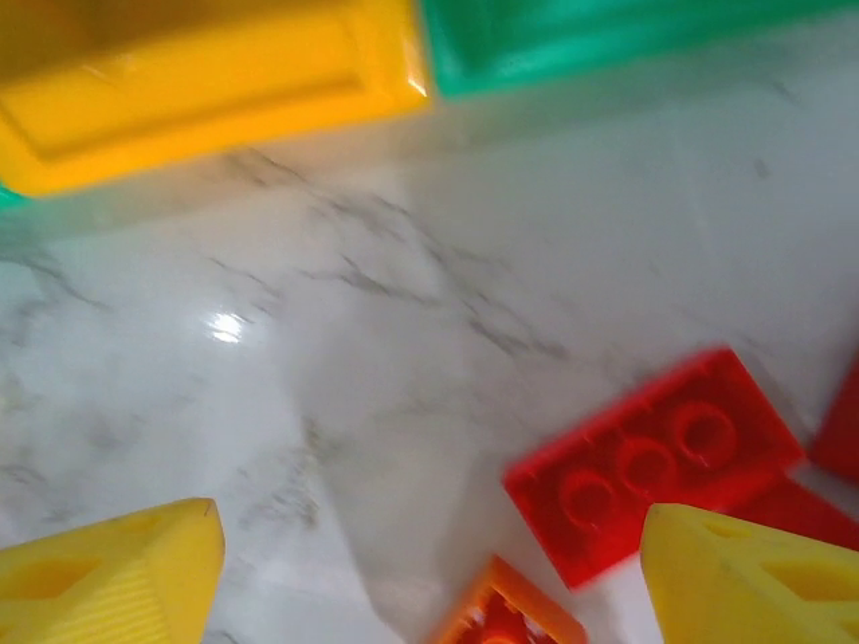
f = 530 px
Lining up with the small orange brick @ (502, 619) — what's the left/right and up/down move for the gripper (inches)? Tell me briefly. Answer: About 0.7 inches right and 2.1 inches down.
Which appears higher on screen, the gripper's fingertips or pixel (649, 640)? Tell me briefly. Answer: In the photo, the gripper's fingertips appear higher than pixel (649, 640).
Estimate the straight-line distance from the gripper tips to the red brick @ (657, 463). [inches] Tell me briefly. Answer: My estimate: 2.5 inches.
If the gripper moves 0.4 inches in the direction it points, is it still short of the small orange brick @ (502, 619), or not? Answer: Yes
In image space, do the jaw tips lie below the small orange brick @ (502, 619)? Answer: No.
